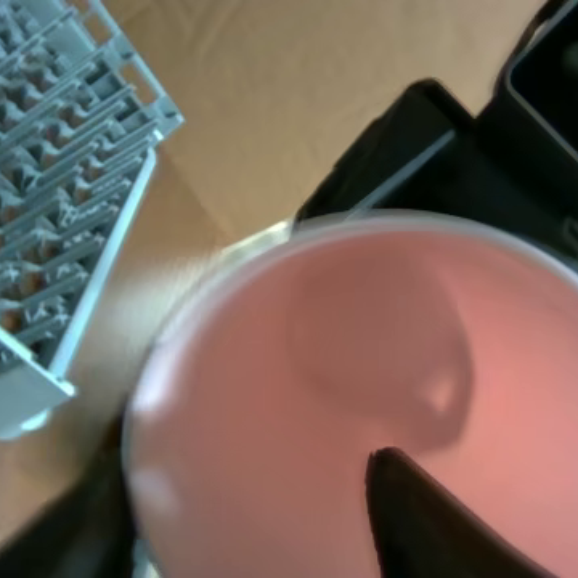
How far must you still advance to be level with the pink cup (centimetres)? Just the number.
1.5
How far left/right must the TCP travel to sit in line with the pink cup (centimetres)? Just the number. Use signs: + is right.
+5.1
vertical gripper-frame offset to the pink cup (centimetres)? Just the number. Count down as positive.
-0.5
